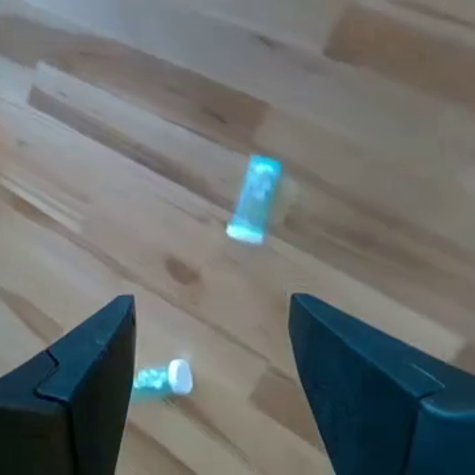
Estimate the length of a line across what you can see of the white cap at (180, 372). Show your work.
Physical span ≈ 3.0 cm
Edge pixels: (180, 359), (180, 393)
Span in pixels = 393 - 359 = 34 px
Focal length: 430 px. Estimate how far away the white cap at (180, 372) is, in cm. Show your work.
Distance = focal length * physical span / span in pixels = 430 * 3.0 / 34 = 37.9 cm
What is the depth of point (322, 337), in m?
0.088
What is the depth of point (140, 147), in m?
0.374
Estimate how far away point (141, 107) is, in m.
0.370
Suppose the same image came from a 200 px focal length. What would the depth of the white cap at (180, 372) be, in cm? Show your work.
Distance = focal length * physical span / span in pixels = 200 * 3.0 / 34 = 17.6 cm
